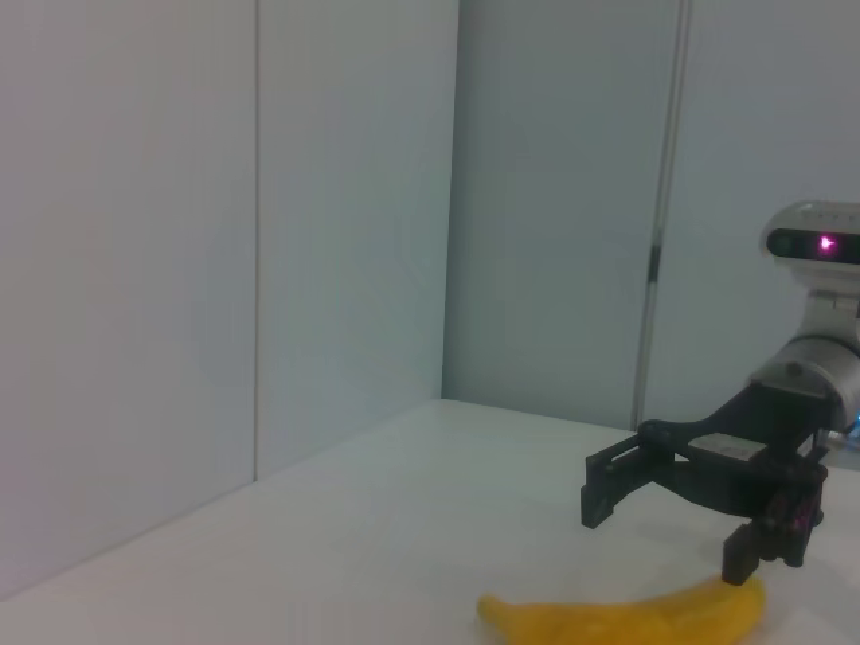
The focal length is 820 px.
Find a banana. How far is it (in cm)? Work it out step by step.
Position in the image: (632, 622)
Endpoints: (481, 620), (762, 610)
Apparent size = √((762 - 481)² + (620 - 610)²) = 281 px
Actual size ≈ 17.3 cm
Distance = focal length · actual size / apparent size = 820 · 17.3 / 281 = 50.5 cm
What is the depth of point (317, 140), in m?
0.732
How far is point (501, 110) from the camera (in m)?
0.969
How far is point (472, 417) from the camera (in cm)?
96.2
